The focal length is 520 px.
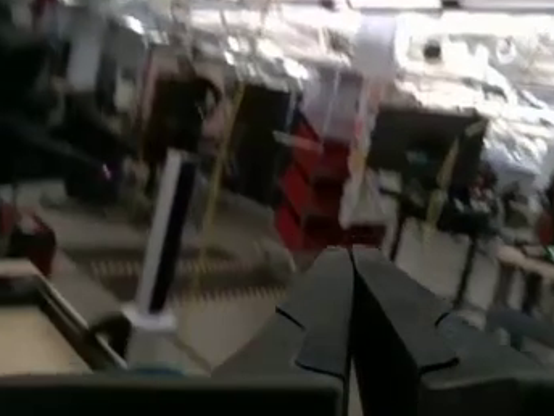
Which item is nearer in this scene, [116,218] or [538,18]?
[538,18]

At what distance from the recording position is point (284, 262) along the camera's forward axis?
14.708 feet

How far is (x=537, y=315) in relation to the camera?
9.174 feet

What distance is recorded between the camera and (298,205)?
433.2 centimetres

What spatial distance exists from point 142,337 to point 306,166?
2.063 metres

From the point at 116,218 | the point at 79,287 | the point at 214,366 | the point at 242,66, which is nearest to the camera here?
the point at 214,366

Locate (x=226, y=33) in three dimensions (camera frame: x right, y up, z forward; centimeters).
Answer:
(-52.2, 180.8, 534.1)

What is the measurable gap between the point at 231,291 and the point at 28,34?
335.4 cm

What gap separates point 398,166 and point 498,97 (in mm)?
1522

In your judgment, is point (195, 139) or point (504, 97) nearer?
point (504, 97)

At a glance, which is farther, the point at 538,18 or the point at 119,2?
the point at 119,2

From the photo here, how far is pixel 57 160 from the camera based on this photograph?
1.354 ft

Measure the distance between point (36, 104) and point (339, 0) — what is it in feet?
16.828

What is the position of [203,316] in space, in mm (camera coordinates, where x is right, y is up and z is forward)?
(-431, -641, 3148)

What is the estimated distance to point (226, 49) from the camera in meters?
5.349

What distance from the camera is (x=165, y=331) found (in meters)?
2.828

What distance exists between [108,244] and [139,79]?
202.1 cm

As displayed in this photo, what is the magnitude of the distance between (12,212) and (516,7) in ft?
13.023

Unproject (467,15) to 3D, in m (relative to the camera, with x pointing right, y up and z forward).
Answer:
(1.700, 1.713, 4.507)

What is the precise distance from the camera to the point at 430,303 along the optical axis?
77 mm

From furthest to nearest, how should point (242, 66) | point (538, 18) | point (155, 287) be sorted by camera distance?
point (242, 66)
point (538, 18)
point (155, 287)

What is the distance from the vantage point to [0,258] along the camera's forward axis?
254.3 cm

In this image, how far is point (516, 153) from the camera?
3745mm
